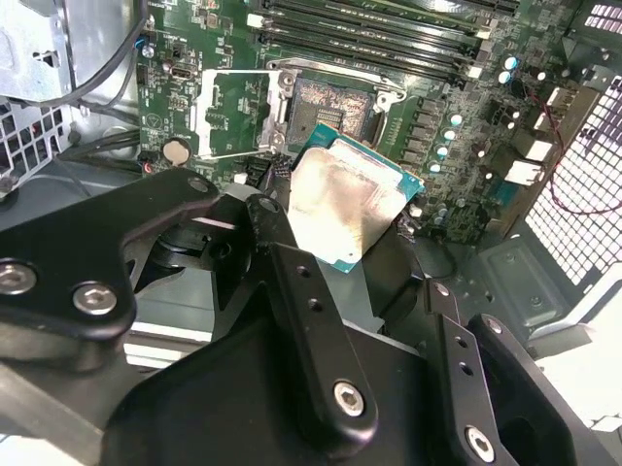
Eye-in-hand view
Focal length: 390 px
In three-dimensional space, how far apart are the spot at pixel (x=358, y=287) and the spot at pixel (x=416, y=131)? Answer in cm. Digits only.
12.6
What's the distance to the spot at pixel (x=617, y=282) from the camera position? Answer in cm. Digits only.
20.6
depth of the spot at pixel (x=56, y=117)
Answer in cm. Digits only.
29.5
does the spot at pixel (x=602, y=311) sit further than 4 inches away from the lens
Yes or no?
Yes.
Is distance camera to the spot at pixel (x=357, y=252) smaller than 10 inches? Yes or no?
Yes.
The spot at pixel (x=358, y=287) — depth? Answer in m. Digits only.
0.292
